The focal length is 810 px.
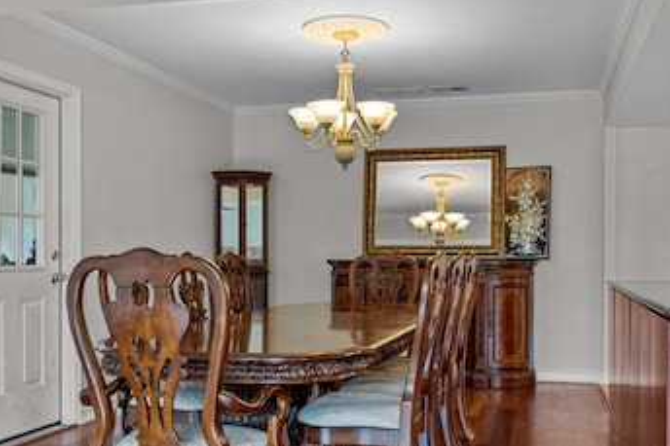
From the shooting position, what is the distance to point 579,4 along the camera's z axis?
428cm

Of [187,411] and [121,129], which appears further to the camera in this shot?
[121,129]

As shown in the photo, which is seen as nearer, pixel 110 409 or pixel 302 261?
pixel 110 409

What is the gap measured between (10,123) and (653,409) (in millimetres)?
3545

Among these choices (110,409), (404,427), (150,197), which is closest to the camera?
(110,409)

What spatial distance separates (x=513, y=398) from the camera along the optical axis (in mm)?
5664

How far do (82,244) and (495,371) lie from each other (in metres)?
3.22

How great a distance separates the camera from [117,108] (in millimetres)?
5285

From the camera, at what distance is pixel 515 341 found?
619cm

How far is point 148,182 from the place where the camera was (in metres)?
5.66

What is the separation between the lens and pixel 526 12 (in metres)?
4.42

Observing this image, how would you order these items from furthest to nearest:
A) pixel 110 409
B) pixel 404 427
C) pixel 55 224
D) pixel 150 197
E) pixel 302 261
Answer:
pixel 302 261 → pixel 150 197 → pixel 55 224 → pixel 404 427 → pixel 110 409

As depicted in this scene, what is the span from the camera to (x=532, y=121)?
6.60 m

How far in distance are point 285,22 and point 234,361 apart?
2603 millimetres

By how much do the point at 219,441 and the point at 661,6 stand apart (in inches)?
93.8

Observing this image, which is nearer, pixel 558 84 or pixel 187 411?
pixel 187 411

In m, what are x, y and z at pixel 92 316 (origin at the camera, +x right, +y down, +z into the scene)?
(-1.51, 0.59, 5.02)

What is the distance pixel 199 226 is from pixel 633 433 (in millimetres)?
4001

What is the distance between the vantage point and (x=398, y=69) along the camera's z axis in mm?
5646

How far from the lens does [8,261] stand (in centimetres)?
439

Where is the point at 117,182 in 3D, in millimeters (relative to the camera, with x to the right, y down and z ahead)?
(-1400, -258, 5241)

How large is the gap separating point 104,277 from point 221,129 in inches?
192

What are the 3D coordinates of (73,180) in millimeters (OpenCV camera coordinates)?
(-1540, -247, 4782)
